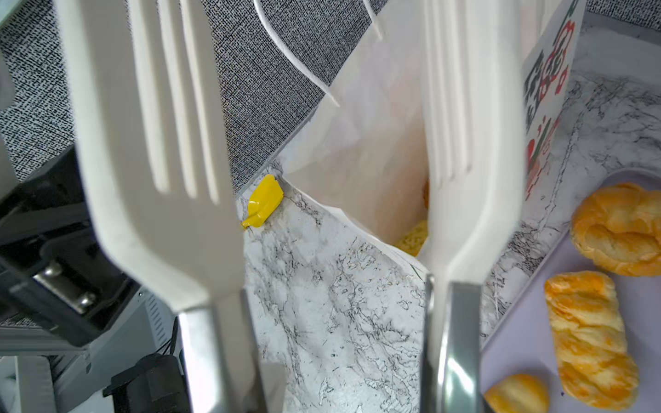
3D distance between the white paper bag at (373, 115) and pixel (595, 217): 25 cm
pixel (595, 217) depth (from camera): 29 cm
farther from viewpoint pixel (654, 66) vs the white paper bag at (373, 115): pixel (654, 66)
nearer of pixel (380, 101) and pixel (491, 346): pixel (380, 101)
camera depth of pixel (138, 399): 39 cm
pixel (125, 163) distance from lens: 6 cm
